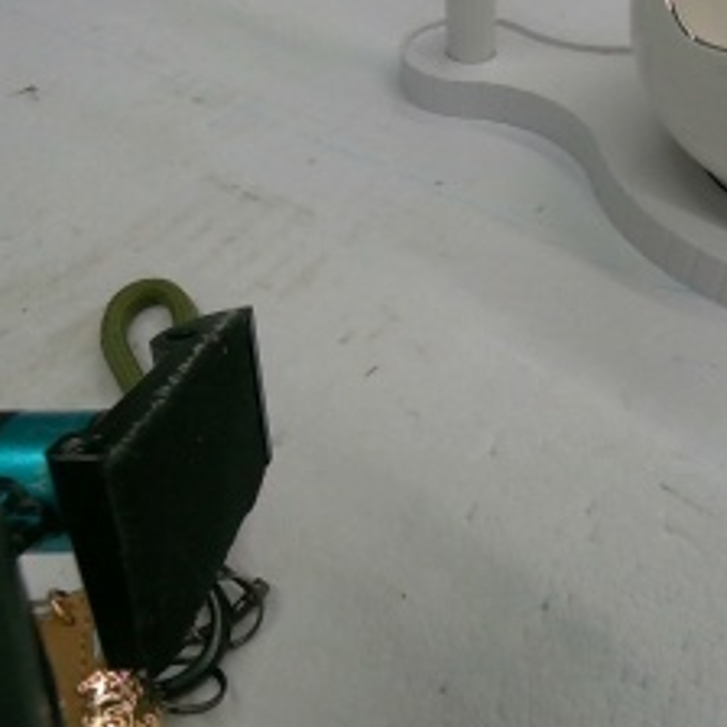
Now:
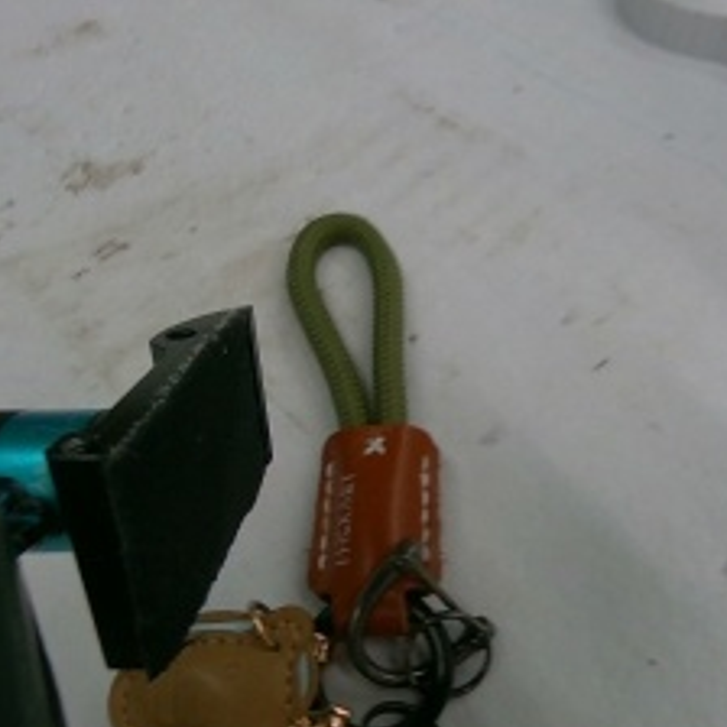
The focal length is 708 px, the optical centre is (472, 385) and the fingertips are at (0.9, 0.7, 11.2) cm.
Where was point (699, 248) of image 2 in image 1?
[460, 268]
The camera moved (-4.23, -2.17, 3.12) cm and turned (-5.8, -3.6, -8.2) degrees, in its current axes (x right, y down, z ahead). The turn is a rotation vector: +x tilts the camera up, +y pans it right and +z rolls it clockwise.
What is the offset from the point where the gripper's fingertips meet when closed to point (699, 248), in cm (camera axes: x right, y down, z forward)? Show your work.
In image 1: (460, 268)
Lens distortion: small
With the camera's turn undone = (460, 268) rotated by (5.8, 3.6, 8.2) degrees = (527, 196)
Shift in x = 527 - 699 = -172 px
Pixels from centre = 527 - 472 = 55 px
Depth = (focal length * move right - pixels from centre * move ahead) / shift = (708 * (-4.23) - 55 * 3.12) / (-172) = (-2994.84 - 171.6) / (-172) = -3166.44 / (-172) = 18.4 cm
Right of the camera = (x - centre x) * depth / focal length = (699 - 472) * 18.4 / 708 = 5.9 cm
Down from the camera = (y - centre y) * depth / focal length = (248 - 385) * 18.4 / 708 = -3.6 cm
Offset = (right, down, depth) - fingertips = (5.9, -3.6, 18.4) - (0.9, 0.7, 11.2) = (5.0, -4.3, 7.2) cm
Would the fingertips close on that exact spot? no
